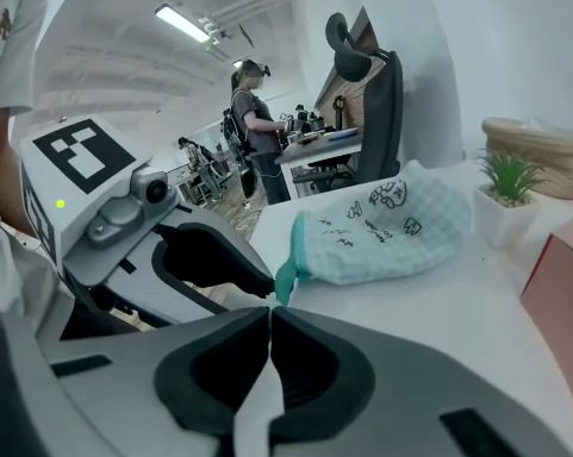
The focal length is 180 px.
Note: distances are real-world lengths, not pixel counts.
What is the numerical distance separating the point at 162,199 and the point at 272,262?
132 mm

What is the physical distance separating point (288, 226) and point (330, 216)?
71 millimetres

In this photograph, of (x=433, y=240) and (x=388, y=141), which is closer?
(x=433, y=240)

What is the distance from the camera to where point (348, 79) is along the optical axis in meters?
0.566

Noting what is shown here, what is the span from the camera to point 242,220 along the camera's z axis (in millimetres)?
2226

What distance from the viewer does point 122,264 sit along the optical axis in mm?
88

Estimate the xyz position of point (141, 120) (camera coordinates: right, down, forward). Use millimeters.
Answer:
(-3158, -2344, 2853)

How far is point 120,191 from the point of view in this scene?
9.4cm

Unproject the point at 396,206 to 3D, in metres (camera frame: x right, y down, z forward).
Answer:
(0.103, -0.020, 0.156)

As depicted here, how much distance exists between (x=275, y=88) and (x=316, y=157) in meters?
3.591

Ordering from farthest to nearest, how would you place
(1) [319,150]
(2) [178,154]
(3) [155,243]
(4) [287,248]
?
1. (2) [178,154]
2. (1) [319,150]
3. (4) [287,248]
4. (3) [155,243]

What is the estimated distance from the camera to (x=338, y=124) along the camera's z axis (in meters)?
2.027

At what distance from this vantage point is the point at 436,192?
12.8 cm

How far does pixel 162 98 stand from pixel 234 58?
1713mm

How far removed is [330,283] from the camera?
15.6cm

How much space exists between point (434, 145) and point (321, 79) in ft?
8.055

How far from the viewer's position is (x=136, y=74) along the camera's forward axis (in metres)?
2.031

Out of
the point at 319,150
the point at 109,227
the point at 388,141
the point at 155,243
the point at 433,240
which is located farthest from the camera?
the point at 319,150

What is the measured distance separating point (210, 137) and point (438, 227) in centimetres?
427.0

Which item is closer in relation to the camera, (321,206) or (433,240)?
(433,240)

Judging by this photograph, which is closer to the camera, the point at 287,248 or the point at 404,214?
the point at 404,214

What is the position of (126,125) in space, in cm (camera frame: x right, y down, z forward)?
(-348.1, -224.1, 274.8)

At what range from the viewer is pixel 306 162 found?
3.330ft
